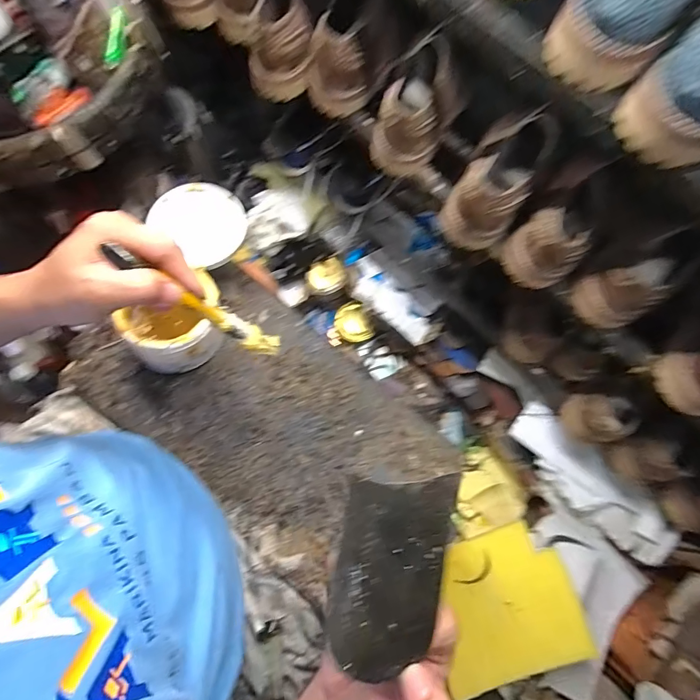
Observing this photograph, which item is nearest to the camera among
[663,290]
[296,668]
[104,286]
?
[104,286]

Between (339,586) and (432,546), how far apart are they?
6.6cm

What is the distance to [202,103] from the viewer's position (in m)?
0.94

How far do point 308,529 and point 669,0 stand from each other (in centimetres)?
55.5

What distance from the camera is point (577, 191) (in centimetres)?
49.3

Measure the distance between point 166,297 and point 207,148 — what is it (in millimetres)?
812

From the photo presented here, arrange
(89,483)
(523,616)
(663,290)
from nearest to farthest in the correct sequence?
(89,483) < (663,290) < (523,616)

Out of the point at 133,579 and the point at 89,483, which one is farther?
the point at 89,483

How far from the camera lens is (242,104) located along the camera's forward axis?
0.93 meters

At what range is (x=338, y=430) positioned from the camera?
1.662 ft

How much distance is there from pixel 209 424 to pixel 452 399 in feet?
2.16

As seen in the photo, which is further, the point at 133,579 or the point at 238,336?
the point at 238,336

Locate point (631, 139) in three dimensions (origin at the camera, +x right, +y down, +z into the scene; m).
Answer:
(0.234, -0.175, 0.340)

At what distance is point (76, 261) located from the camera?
10.95 inches

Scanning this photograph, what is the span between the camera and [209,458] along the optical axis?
18.40 inches

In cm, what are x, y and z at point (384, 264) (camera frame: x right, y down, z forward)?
(8.0, -19.9, 95.6)

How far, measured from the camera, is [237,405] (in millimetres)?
495

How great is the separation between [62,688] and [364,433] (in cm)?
35.5

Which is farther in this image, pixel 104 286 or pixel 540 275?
pixel 540 275

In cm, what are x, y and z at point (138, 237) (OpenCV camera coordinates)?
(-15.1, -8.0, 29.3)

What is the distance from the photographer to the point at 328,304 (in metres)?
1.06

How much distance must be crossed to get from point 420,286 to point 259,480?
0.62 m

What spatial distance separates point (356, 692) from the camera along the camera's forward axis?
28.2cm
